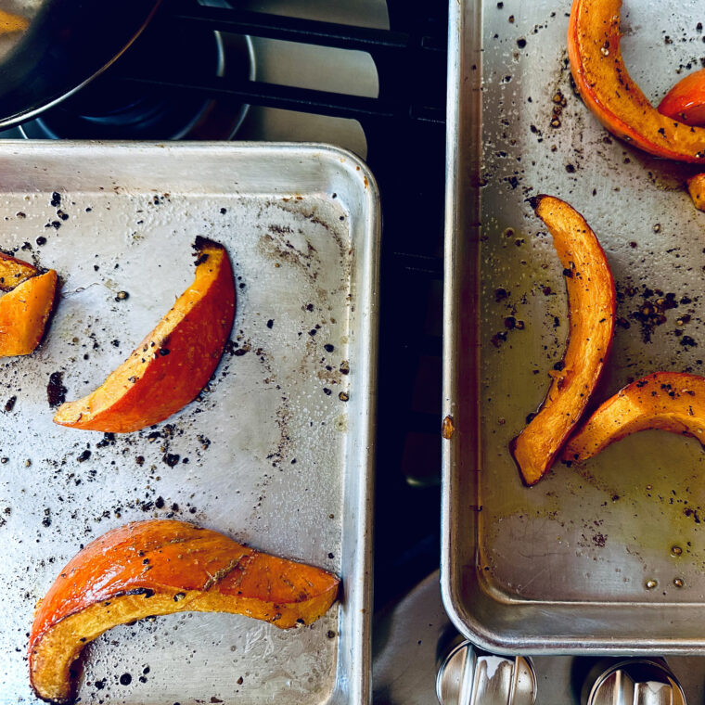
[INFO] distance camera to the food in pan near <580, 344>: 0.328m
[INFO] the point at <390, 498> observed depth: 0.378m
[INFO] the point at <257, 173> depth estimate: 0.359m
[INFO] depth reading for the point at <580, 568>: 0.337m
